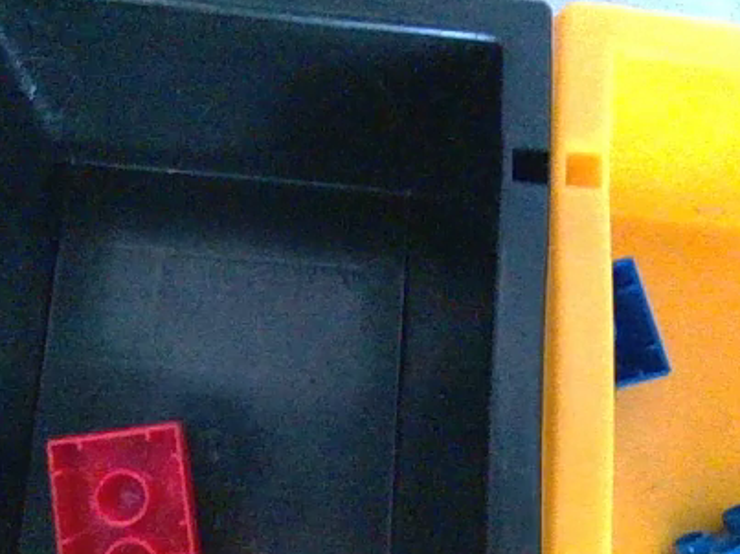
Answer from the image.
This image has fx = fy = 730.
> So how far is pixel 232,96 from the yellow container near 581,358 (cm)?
9.3cm
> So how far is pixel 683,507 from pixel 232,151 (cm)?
15.7cm
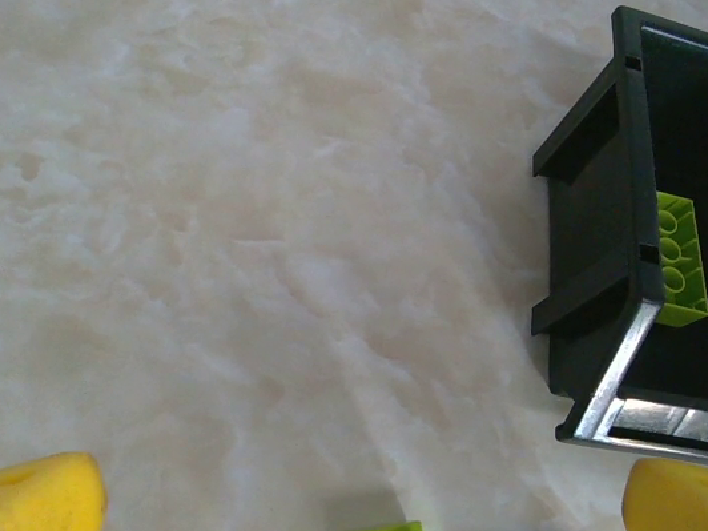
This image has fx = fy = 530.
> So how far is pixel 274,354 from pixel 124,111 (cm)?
14.1cm
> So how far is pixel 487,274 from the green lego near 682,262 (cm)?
9.3cm
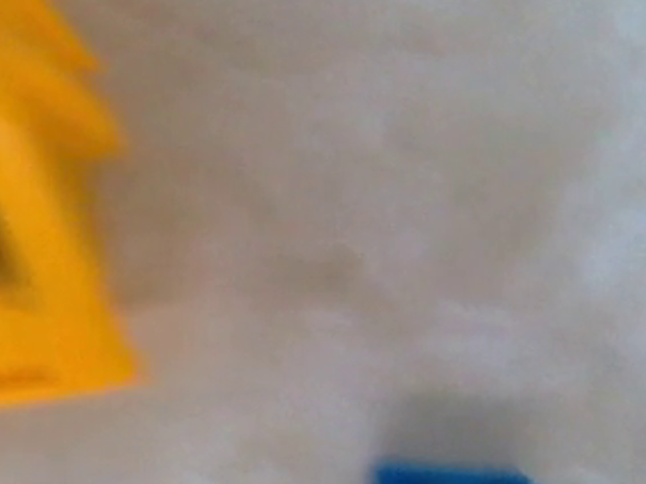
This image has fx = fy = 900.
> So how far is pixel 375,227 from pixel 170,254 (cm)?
4.6cm
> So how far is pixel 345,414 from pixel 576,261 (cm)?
5.9cm
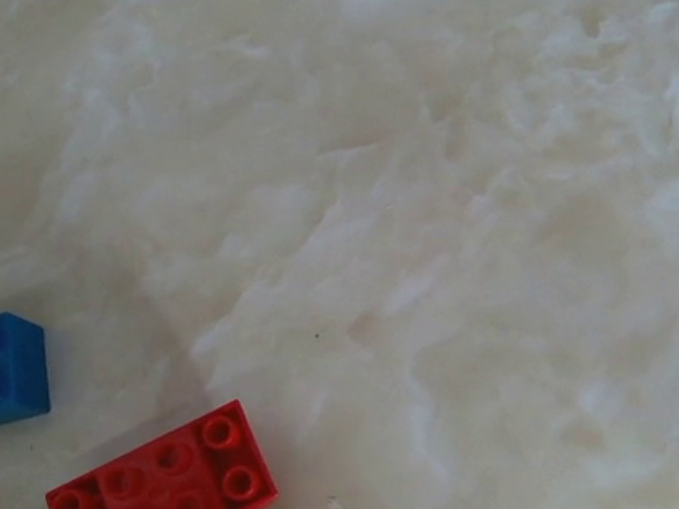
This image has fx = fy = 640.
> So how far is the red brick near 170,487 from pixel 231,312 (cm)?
6.3cm
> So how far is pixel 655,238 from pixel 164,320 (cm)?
17.2cm
